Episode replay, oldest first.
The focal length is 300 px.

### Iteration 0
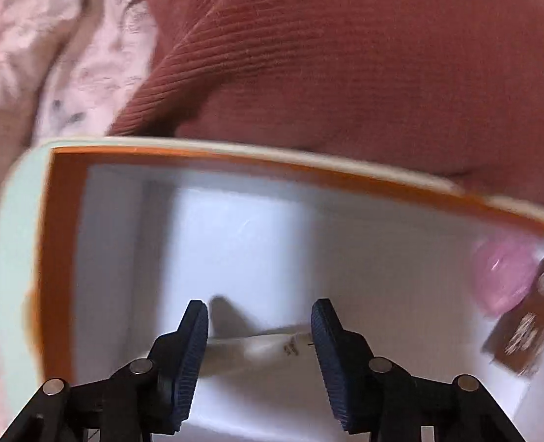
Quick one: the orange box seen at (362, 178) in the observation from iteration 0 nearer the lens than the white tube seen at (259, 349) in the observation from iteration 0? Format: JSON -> {"result": true}
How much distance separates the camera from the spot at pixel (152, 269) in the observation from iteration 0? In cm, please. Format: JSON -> {"result_cm": 12.9}

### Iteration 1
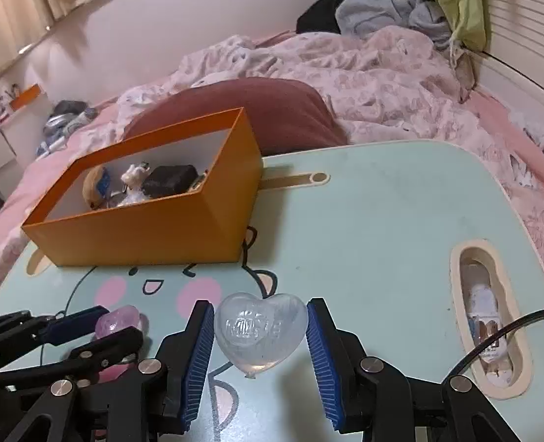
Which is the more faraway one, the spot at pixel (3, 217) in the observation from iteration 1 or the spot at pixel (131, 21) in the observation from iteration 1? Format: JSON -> {"result": "spot at pixel (131, 21) in the observation from iteration 1"}
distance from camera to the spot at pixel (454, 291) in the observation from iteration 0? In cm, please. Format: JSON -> {"result_cm": 11.4}
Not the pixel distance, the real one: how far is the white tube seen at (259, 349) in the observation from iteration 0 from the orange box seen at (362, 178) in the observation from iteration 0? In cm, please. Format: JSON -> {"result_cm": 8.0}
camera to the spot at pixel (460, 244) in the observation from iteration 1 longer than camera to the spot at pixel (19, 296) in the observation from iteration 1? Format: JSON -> {"result": false}
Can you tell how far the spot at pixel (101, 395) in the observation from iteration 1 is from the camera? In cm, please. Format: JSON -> {"result_cm": 6.1}
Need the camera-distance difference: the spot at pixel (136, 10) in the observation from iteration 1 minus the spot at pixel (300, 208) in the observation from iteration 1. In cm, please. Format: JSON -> {"result_cm": 75.4}
